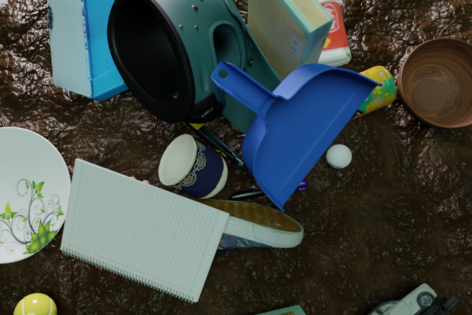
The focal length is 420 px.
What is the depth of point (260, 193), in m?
0.698
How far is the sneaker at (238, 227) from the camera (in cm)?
67.8
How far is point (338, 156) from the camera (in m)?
0.674
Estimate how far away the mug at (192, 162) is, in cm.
68.6
